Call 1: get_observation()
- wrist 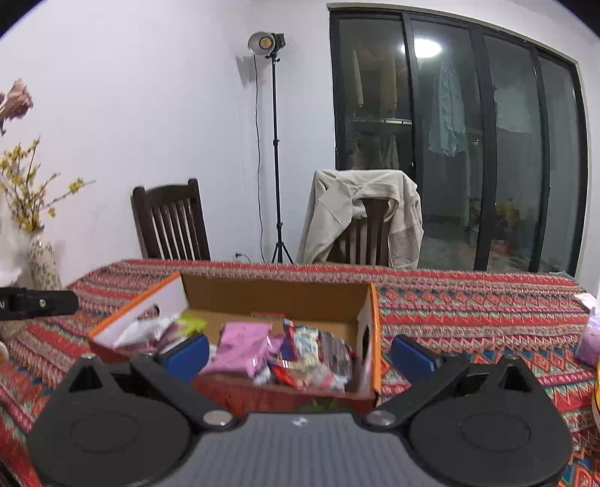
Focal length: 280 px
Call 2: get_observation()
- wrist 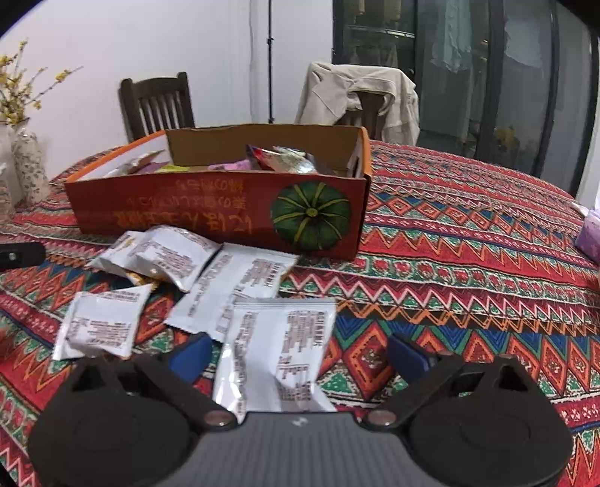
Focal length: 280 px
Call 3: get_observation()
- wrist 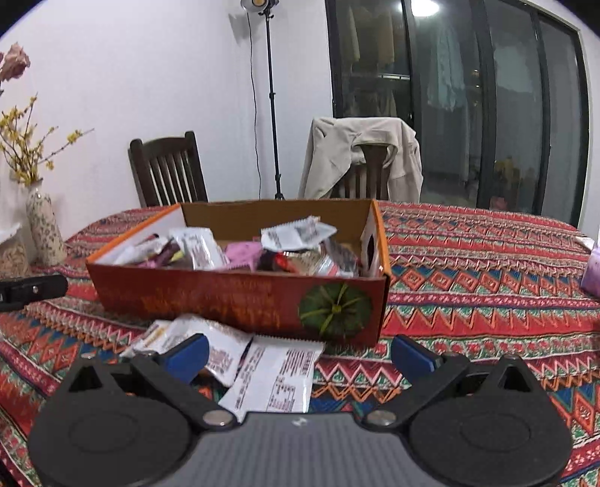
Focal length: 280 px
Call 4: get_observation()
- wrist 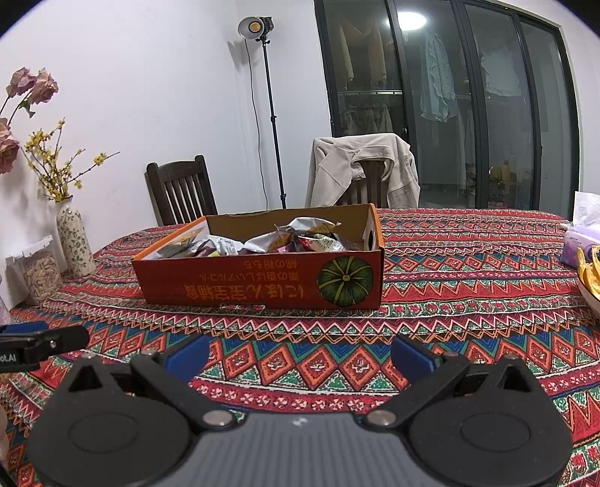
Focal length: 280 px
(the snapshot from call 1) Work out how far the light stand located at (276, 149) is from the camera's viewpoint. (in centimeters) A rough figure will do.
about 169 cm

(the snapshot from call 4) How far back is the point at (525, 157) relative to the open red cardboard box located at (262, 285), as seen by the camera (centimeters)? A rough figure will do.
about 129 cm

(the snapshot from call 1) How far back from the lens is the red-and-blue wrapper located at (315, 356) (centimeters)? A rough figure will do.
about 25 cm

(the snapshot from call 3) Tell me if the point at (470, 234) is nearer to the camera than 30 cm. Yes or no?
no

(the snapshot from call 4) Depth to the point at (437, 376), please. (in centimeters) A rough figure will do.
about 7 cm

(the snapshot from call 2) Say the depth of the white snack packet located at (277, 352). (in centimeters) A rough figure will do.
about 13 cm

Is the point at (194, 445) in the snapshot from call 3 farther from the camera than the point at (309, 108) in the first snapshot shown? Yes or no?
no

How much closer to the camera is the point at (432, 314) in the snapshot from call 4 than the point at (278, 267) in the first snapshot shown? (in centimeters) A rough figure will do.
40 cm

